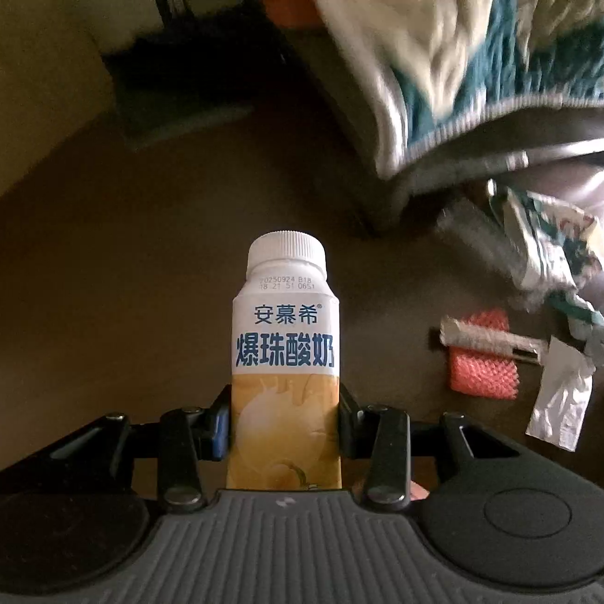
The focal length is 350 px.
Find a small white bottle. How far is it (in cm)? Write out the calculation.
Position in the image: (286, 309)
Edge pixels: (232, 360), (339, 360)
Apparent span = 339 - 232 = 107 px
Actual span ≈ 4.0 cm
Depth = focal length * actual span / apparent span = 350 * 4.0 / 107 = 13.1 cm
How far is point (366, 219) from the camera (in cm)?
38.5
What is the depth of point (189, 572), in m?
0.041
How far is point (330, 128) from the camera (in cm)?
44.3
